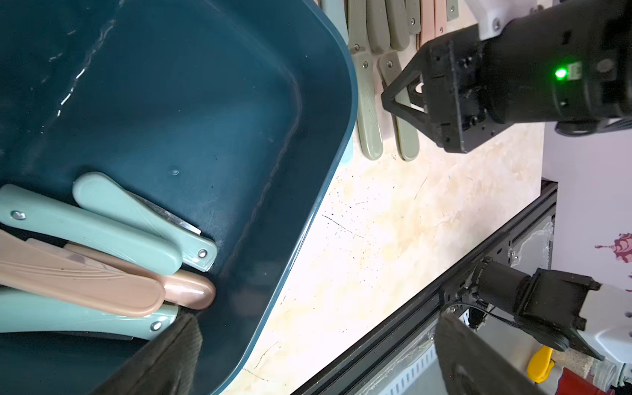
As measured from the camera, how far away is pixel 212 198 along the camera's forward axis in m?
0.19

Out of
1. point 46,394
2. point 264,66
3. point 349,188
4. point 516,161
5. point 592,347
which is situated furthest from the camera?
point 516,161

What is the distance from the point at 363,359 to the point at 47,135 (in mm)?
359

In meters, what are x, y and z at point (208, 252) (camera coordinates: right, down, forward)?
(-0.081, 0.039, 0.191)

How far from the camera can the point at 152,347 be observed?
0.265ft

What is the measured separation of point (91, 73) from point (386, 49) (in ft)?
0.77

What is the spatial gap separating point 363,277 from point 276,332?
0.375 ft

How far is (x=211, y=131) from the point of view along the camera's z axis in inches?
7.22

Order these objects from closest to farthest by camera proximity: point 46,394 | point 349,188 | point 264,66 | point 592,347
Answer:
point 46,394
point 264,66
point 349,188
point 592,347

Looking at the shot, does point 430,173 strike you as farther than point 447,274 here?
No

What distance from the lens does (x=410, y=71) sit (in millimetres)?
194

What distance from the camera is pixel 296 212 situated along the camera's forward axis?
17.8 centimetres

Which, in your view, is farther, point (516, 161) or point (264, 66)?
point (516, 161)

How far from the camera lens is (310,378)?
285 mm

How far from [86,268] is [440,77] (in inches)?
9.45

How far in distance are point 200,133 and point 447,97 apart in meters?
0.17

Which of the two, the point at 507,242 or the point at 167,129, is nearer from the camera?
the point at 167,129

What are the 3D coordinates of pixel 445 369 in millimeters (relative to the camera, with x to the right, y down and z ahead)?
(46, 57, 92)

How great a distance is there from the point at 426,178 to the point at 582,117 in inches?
8.07

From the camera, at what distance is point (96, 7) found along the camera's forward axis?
0.13m

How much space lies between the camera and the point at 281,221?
0.621 feet

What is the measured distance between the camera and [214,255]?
0.19 meters

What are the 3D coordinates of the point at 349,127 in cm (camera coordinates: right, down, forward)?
(2.3, -4.4, 17.0)
